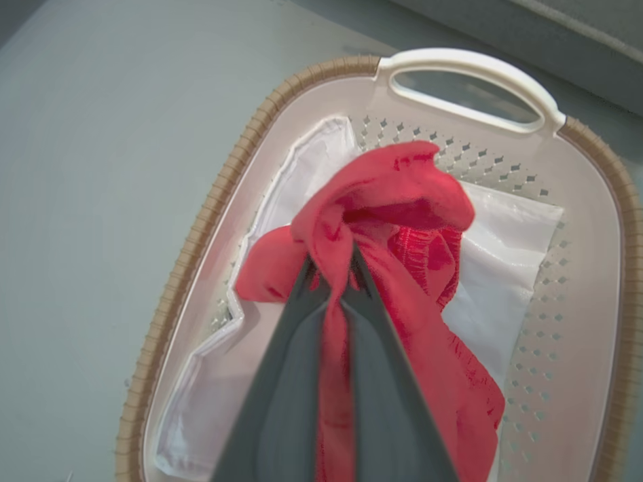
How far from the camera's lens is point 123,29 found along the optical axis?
0.394 metres

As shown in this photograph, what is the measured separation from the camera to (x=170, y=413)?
18.2 centimetres

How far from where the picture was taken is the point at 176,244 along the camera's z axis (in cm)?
32.6

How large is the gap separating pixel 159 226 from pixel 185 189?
45mm

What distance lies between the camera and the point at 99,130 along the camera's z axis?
0.358 metres

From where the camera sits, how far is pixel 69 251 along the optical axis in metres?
0.322

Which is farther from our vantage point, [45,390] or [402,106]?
[45,390]

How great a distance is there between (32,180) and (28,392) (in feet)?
0.694

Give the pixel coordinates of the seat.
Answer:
(602,44)

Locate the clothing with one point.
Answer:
(406, 201)

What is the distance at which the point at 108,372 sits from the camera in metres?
0.293

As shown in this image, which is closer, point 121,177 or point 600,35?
point 600,35

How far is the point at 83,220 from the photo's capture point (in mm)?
331

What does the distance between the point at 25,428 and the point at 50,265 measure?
0.489ft

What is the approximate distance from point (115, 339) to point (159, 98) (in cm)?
25.8

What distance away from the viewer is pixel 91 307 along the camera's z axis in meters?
0.309

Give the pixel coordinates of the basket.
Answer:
(627, 222)

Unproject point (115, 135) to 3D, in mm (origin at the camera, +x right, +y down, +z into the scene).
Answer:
(-219, -113, 357)

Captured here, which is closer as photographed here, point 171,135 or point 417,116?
point 417,116

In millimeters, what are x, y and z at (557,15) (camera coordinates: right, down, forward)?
(180, -172, 249)
